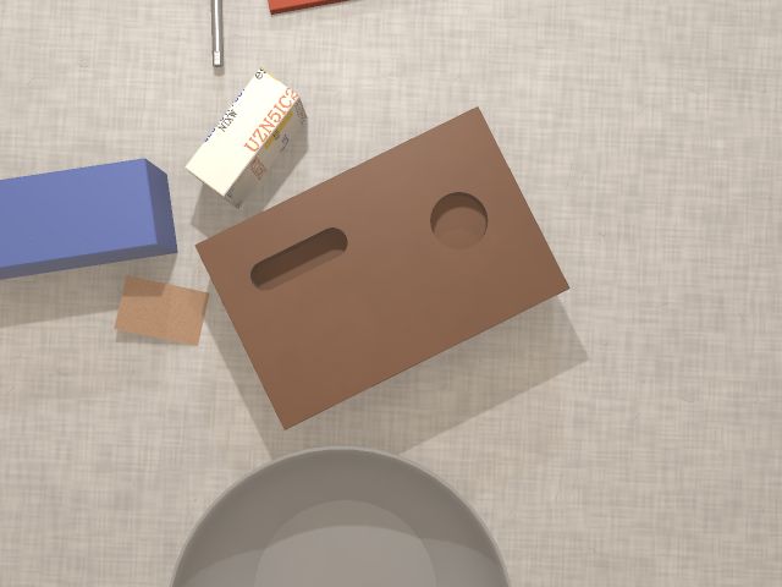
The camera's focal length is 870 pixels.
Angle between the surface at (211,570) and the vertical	42°
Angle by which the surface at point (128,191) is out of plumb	90°
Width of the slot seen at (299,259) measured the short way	0.8 inches
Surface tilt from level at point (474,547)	54°
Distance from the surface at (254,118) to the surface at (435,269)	6.5 inches
